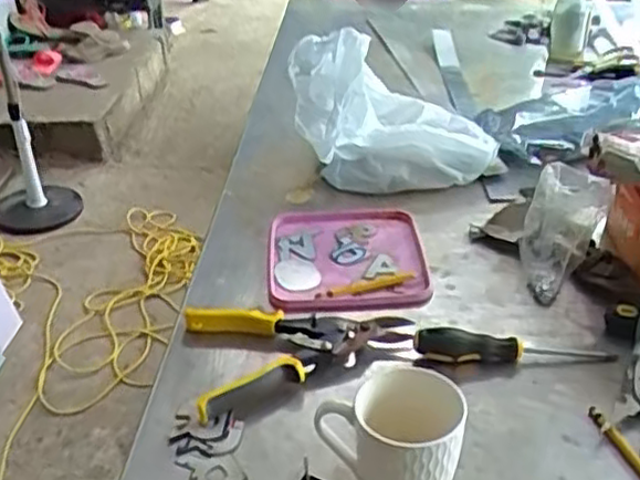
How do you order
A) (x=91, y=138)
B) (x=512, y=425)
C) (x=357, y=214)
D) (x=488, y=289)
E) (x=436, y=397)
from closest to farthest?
(x=436, y=397)
(x=512, y=425)
(x=488, y=289)
(x=357, y=214)
(x=91, y=138)

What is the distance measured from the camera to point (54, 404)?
1.773 meters

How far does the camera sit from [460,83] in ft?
4.485

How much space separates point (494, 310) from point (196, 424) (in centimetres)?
35.2

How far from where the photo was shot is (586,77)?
145.9 cm

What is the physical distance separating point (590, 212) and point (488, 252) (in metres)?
0.134

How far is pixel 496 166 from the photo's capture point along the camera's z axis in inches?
43.65

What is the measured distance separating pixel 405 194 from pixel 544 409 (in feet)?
1.383

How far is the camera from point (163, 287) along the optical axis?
6.839 ft

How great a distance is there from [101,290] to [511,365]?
5.182ft

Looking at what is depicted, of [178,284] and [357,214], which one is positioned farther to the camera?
[178,284]

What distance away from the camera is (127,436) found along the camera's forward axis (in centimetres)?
169.9

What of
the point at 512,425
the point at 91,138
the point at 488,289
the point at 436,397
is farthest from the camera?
the point at 91,138

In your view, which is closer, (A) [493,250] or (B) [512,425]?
(B) [512,425]

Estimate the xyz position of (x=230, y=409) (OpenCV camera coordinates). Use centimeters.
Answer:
(-8.3, 15.8, 70.6)

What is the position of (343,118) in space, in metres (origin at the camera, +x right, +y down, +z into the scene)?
(0.031, -0.162, 1.007)

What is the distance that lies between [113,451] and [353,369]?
108.3 cm

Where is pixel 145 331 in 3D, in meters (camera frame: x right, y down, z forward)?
(-0.448, 0.235, 1.965)

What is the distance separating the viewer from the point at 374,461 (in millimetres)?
573

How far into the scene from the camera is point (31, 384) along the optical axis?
1.819 meters

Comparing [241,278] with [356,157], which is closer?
[241,278]

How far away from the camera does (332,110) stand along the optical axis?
1018mm

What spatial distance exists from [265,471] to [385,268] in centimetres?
31.9
